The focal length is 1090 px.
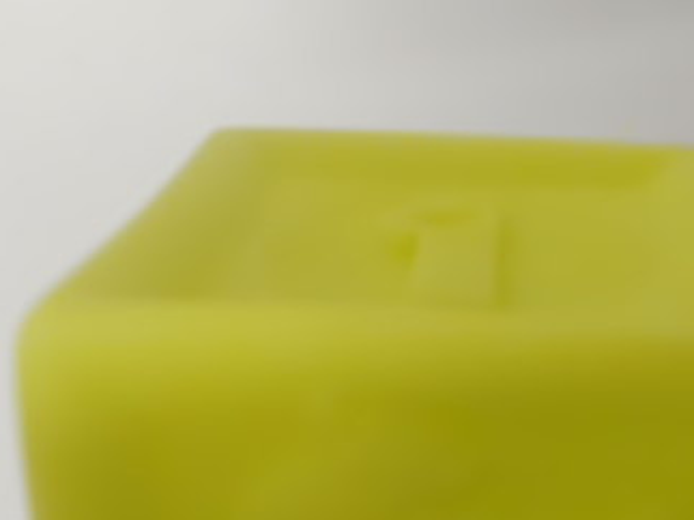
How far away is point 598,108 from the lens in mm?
316

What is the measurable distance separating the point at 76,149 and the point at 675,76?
0.181 m

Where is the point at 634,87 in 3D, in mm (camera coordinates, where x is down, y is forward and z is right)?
(-51, 312, 85)

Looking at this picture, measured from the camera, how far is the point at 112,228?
0.346 m

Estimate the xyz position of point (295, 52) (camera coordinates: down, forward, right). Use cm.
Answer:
(-6.1, 32.0, -1.5)

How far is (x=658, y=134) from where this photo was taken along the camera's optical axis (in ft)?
1.039

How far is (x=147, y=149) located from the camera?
33.6 centimetres

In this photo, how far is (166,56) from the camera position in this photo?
1.066 ft

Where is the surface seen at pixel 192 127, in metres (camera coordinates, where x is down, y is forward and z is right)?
(-0.040, 0.331, -0.046)

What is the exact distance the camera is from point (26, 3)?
324mm

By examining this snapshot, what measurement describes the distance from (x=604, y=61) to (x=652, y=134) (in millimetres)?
27

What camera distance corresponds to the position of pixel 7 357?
0.365 m

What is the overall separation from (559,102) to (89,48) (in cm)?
14.0

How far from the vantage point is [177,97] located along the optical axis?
0.329 m

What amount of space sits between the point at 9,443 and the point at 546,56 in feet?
0.708

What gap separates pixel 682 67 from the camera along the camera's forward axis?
30.8cm
